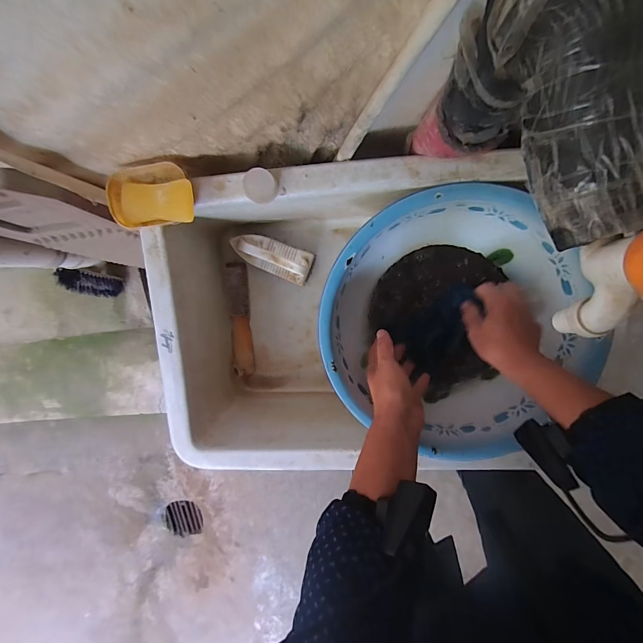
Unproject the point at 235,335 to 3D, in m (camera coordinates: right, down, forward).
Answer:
(-0.164, 0.027, 0.662)

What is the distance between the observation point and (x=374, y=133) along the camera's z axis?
442 mm

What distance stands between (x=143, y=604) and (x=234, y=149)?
2.15 metres

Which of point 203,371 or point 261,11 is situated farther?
point 203,371

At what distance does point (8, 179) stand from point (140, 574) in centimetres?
189.0

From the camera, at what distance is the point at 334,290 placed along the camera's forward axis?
452 mm

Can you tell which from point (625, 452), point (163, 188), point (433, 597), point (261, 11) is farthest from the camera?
point (433, 597)

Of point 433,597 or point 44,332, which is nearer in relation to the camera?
point 433,597

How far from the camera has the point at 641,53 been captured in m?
0.15

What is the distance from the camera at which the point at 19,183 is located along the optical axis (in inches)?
16.10

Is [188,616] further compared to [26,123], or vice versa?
[188,616]

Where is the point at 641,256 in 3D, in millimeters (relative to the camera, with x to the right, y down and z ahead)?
(134, -27, 145)

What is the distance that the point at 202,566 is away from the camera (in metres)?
1.53

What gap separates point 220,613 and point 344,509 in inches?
67.56

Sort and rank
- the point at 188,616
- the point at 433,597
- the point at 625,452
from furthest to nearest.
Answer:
the point at 188,616 > the point at 433,597 > the point at 625,452

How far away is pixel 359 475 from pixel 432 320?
27.3 centimetres

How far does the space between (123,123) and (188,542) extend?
5.738 ft

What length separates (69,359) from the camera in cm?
121.7

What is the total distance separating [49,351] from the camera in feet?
3.94

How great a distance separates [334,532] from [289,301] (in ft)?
1.33

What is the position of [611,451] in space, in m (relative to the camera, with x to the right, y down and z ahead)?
(0.259, 0.117, 0.308)

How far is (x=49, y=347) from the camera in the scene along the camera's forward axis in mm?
1193

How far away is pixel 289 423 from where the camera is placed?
0.57 meters
